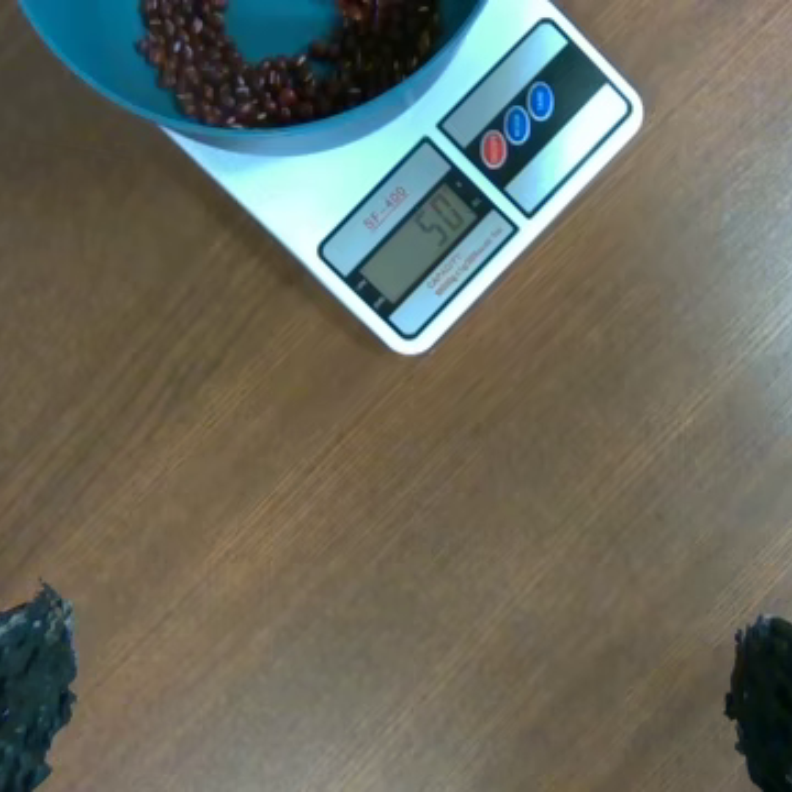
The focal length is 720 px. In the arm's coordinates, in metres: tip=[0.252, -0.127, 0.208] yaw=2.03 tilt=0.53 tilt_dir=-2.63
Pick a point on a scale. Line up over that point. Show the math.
Scale: pixel (410, 210)
Where the gripper would land: (425, 511)
Error right in the image ≈ -0.007 m
Error up in the image ≈ 0.127 m
Image right, in the arm's axes = (cos(yaw), sin(yaw)) = (cos(2.03), sin(2.03)) = (-0.443, 0.896)
Image up, in the arm's axes = (-sin(yaw), cos(yaw)) = (-0.896, -0.443)
Move = error right · image right + error up · image up = -0.007 · (-0.443, 0.896) + 0.127 · (-0.896, -0.443) = (-0.111, -0.063) m
Goal = tip + move = (0.252, -0.127) + (-0.111, -0.063) = (0.141, -0.190) m
Distance to move = √((-0.111)² + (-0.063)²) = 0.128 m
Lined up before the move (within 0.02 m)? 0.128 ≥ 0.02, so no
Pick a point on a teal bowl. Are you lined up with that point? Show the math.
Teal bowl: pixel (102, 53)
Where the gripper would land: (425, 511)
Error right in the image ≈ -0.116 m
Error up in the image ≈ 0.165 m
Image right, in the arm's axes = (cos(yaw), sin(yaw)) = (cos(2.03), sin(2.03)) = (-0.443, 0.896)
Image up, in the arm's axes = (-sin(yaw), cos(yaw)) = (-0.896, -0.443)
Move = error right · image right + error up · image up = -0.116 · (-0.443, 0.896) + 0.165 · (-0.896, -0.443) = (-0.096, -0.177) m
Goal = tip + move = (0.252, -0.127) + (-0.096, -0.177) = (0.156, -0.304) m
Distance to move = √((-0.096)² + (-0.177)²) = 0.201 m
Lined up (within 0.02 m)? 0.201 ≥ 0.02, so no
